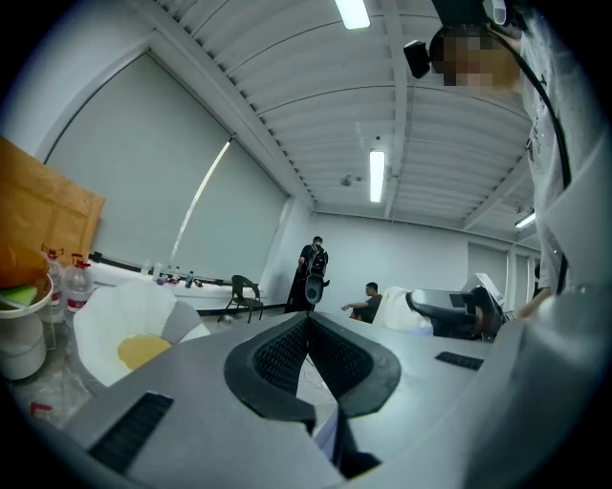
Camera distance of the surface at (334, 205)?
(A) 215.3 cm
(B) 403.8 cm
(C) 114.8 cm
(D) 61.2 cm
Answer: (B)
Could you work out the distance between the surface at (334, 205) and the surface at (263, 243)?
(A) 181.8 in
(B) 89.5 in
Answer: (B)
